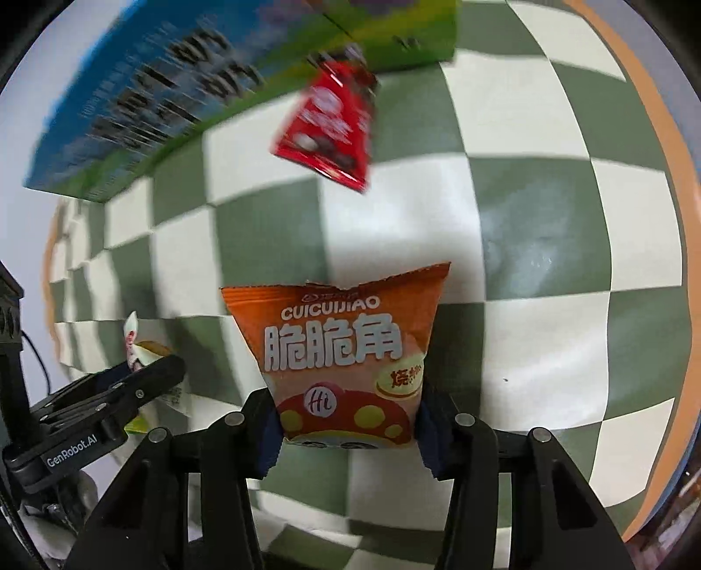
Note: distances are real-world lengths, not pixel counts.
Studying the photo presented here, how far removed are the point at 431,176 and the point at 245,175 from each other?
0.108 meters

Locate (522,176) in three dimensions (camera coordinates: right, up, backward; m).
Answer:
(0.088, 0.060, -0.106)

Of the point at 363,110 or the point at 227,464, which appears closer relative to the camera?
the point at 227,464

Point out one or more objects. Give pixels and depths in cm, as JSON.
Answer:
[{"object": "orange chip bag", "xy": [342, 351], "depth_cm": 8.8}]

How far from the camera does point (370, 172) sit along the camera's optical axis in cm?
12.7

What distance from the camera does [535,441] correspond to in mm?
62

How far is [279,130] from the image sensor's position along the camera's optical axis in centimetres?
13.8

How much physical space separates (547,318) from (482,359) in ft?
0.139

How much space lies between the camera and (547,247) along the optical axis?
0.109 meters

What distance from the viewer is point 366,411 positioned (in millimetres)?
87

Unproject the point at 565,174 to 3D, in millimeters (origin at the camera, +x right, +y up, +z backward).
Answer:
(115, 64, -98)

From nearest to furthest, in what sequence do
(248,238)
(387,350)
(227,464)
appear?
(227,464)
(387,350)
(248,238)

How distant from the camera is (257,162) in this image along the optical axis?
144 millimetres

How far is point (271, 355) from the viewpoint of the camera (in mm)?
91

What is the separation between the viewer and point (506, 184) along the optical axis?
11.0cm

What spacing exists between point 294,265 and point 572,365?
168 mm

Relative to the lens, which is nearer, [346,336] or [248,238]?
[346,336]

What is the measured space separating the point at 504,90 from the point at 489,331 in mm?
136
